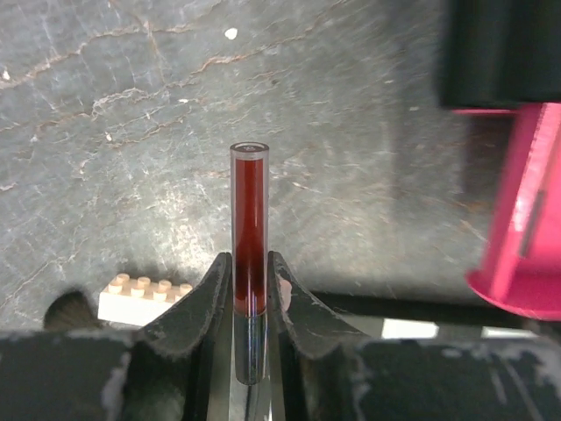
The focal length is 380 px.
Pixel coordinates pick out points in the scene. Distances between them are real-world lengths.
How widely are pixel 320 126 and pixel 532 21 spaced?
13.0 centimetres

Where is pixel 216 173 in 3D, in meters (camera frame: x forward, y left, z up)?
(0.272, 0.046, 0.027)

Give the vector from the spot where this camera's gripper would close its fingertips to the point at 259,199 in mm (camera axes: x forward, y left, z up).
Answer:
(-19, -5, 23)

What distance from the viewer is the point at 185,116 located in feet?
0.859

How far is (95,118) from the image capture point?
258mm

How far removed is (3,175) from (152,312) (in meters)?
0.148

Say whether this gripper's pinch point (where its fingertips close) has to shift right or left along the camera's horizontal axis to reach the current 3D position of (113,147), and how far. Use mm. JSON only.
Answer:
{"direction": "left", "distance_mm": 107}

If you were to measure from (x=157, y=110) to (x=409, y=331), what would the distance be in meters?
0.233

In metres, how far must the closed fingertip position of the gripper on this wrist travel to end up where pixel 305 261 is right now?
0.147

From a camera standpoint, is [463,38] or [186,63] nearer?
[463,38]

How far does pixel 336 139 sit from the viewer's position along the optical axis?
273mm

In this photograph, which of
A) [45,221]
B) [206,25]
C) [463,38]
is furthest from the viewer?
[45,221]

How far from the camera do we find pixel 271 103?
0.264m

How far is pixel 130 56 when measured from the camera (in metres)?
0.251

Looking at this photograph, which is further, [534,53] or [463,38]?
[463,38]

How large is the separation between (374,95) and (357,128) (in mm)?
25

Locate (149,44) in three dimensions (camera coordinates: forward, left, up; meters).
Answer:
(0.250, 0.089, 0.113)

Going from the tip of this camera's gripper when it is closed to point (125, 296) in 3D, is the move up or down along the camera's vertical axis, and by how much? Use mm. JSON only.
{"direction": "down", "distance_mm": 41}

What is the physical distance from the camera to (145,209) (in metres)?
0.274

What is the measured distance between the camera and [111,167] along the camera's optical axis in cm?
26.6

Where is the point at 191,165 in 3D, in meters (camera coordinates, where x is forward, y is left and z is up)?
(0.269, 0.064, 0.033)

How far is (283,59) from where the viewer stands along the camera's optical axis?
0.259 meters

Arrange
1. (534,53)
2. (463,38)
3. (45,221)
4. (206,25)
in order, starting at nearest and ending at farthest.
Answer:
(534,53)
(463,38)
(206,25)
(45,221)

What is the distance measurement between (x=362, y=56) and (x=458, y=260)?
0.169 metres

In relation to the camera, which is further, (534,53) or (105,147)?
(105,147)

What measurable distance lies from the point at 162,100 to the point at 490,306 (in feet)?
0.964

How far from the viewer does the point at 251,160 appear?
12.5cm
